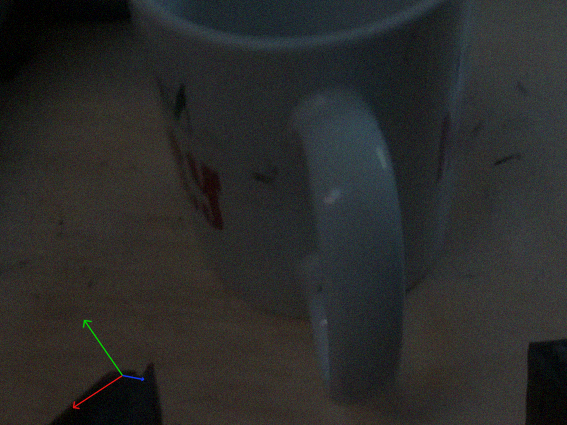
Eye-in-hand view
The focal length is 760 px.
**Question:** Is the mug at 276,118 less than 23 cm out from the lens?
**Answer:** Yes.

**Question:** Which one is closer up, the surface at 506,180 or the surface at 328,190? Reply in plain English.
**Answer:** the surface at 328,190

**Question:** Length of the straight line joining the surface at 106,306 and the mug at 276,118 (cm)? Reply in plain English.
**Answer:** About 9.9 cm apart.

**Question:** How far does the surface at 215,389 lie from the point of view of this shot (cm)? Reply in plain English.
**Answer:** The camera is 20.9 cm from the surface at 215,389.

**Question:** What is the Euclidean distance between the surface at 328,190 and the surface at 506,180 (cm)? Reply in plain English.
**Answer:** Approximately 12.9 cm.

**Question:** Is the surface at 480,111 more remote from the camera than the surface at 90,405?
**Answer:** Yes.

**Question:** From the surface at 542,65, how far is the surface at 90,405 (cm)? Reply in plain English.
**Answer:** Around 24.1 cm, point to point.

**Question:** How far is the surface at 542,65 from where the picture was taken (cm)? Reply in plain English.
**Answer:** That's 28.8 cm.

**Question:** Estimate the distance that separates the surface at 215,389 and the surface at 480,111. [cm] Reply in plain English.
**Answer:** ~14.1 cm

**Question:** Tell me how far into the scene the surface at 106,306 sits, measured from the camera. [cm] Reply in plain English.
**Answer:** 23.1 cm, roughly.

